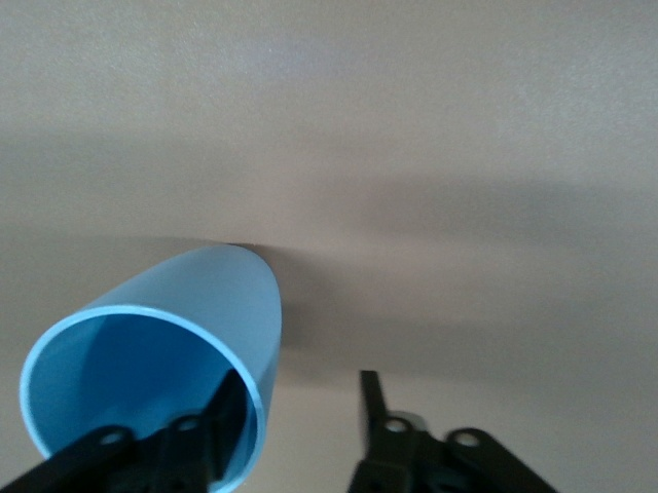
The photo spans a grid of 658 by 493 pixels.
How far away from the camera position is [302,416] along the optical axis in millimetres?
248

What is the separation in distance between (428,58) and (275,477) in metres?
0.268

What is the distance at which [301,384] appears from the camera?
0.792 ft

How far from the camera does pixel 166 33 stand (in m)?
0.186

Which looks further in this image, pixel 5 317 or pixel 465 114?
pixel 5 317

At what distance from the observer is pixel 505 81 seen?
0.615 feet

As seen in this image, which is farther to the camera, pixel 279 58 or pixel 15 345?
pixel 15 345

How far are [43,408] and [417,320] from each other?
0.570ft

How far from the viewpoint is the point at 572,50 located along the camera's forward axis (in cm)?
18.3

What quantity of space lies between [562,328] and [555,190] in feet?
0.263

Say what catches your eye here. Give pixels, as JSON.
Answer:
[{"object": "cup", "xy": [175, 329]}]

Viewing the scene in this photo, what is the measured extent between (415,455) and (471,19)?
18.2cm

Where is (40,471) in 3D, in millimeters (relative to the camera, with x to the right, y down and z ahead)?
(-70, 54, 95)

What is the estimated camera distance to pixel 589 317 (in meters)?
0.222

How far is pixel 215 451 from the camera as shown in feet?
0.390

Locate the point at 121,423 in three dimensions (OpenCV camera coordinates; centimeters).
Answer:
(-8.4, 7.1, 15.8)

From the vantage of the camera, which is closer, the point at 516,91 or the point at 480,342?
the point at 516,91

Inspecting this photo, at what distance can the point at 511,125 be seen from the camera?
193 mm
